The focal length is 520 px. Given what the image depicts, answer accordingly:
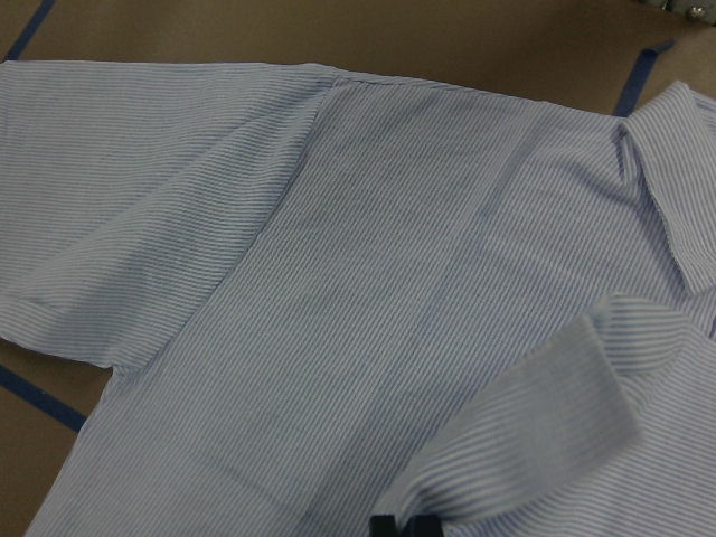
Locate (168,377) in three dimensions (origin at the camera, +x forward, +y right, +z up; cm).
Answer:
(29.3, -10.8, -6.3)

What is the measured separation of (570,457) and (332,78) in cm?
25.5

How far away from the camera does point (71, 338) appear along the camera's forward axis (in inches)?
11.88

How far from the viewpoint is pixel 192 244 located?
31.1cm

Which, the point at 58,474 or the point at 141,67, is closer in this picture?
the point at 58,474

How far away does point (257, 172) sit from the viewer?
1.050 ft

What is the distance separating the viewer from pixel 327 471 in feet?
0.887

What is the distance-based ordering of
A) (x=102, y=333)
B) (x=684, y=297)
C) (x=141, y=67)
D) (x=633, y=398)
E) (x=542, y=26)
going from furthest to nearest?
(x=141, y=67)
(x=542, y=26)
(x=102, y=333)
(x=684, y=297)
(x=633, y=398)

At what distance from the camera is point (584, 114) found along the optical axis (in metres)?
0.305

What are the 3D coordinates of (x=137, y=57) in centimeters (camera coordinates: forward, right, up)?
(35.4, -15.2, 14.3)

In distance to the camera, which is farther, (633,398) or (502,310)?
(502,310)

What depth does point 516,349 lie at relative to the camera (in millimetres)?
276

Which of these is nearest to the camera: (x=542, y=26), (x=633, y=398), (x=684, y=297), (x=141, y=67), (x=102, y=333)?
(x=633, y=398)

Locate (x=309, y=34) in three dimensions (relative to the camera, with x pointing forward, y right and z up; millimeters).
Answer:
(343, -33, 155)

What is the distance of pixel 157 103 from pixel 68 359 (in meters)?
0.171

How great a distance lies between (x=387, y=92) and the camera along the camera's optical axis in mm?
324

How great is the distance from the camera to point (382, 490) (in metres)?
0.266

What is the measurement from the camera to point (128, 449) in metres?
0.286

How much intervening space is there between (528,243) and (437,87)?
11.2cm

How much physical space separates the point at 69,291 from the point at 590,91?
1.097 ft

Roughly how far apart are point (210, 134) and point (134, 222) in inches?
2.83

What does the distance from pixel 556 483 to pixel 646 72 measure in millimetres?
254

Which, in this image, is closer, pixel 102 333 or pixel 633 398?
pixel 633 398
